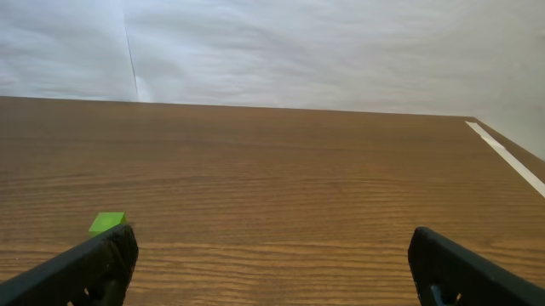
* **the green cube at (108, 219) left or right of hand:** Left.
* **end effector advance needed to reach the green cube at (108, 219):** 12.4 cm.
